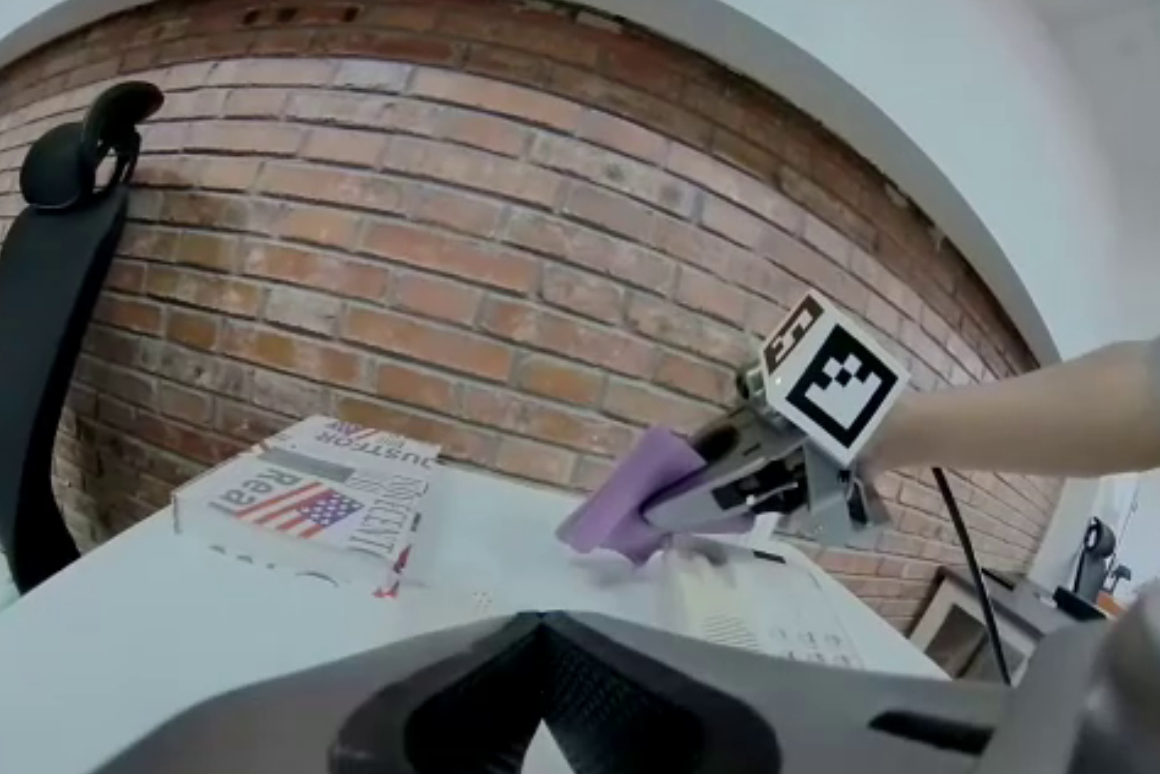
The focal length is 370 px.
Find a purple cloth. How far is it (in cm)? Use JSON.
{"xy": [605, 520], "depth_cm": 27.0}
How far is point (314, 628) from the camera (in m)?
0.186
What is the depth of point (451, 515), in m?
0.377
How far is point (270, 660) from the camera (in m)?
0.153
